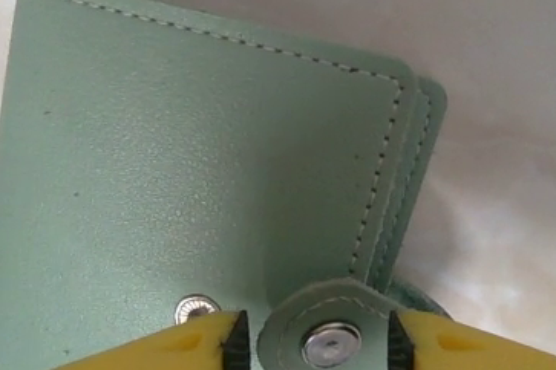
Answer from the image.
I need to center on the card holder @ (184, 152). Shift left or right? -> left
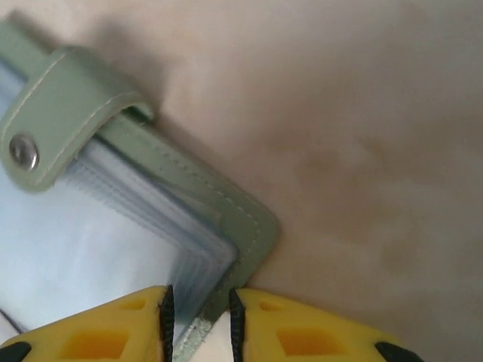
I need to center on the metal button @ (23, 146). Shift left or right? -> left
